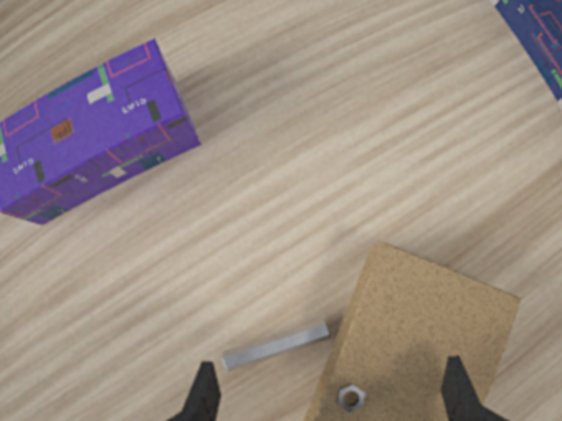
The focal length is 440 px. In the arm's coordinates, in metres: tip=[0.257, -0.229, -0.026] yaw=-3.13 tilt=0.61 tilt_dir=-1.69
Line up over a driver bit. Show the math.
Driver bit: pixel (275, 345)
Where the gripper would land if lowered straight down: (324, 366)
Error right in the picture ≈ -0.021 m
Error up in the picture ≈ 0.010 m
Picture right, in the arm's axes = (cos(yaw), sin(yaw)) = (cos(-3.13), sin(-3.13)) = (-1.000, -0.012)
Picture up, in the arm's axes = (-sin(yaw), cos(yaw)) = (0.012, -1.000)
Move = error right * picture right + error up * picture up = -0.021 * (-1.000, -0.012) + 0.010 * (0.012, -1.000) = (0.021, -0.010) m
New position = tip + move = (0.257, -0.229) + (0.021, -0.010) = (0.278, -0.239) m
Distance to move = sqrt(0.021^2 + (-0.010)^2) = 0.023 m
Lined up already (within 0.02 m)? 0.023 >= 0.02, so no
